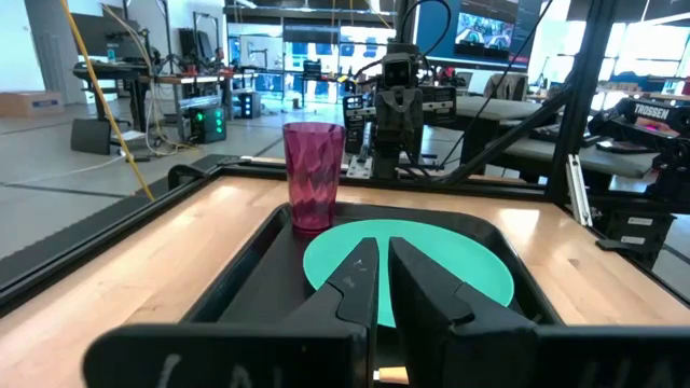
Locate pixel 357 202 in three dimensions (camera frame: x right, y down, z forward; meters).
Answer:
(0.018, 0.009, 0.661)

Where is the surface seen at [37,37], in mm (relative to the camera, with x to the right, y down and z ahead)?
(-4497, -2323, 5006)

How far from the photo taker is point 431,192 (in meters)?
0.739

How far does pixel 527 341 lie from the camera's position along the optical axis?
0.035m

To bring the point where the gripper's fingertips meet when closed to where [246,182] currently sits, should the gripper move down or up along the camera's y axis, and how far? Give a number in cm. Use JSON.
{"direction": "up", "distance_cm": 5.0}

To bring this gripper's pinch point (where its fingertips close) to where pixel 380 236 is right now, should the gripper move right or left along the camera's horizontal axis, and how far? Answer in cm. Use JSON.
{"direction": "right", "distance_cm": 3.6}

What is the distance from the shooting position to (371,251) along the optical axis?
93mm

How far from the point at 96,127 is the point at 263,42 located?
2.521 meters

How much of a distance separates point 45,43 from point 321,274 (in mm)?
6782

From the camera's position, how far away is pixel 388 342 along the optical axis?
323 mm

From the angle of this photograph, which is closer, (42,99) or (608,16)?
(608,16)

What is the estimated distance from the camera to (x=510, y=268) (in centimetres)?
43.8

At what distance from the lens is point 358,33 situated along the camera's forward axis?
4953mm

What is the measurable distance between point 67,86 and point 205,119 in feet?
8.648

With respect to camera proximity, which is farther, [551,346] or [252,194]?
[252,194]

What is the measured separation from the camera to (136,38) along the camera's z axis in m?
3.572

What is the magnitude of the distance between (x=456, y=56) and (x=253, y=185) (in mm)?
805

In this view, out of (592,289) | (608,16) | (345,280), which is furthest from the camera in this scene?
(608,16)

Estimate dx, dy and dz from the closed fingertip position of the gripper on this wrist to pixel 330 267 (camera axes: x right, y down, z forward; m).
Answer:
(-0.031, 0.064, 0.302)

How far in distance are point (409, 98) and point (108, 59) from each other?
4.243 meters

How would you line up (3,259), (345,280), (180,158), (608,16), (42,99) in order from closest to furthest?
(345,280) → (608,16) → (3,259) → (180,158) → (42,99)

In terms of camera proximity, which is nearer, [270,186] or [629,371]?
[629,371]

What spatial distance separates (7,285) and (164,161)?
3793mm

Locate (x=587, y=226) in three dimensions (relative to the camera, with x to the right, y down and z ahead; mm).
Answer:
(425, 52, 614)

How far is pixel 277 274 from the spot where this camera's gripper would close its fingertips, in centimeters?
32.9

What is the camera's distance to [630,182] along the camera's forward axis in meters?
0.792

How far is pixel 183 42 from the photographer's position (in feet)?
14.607
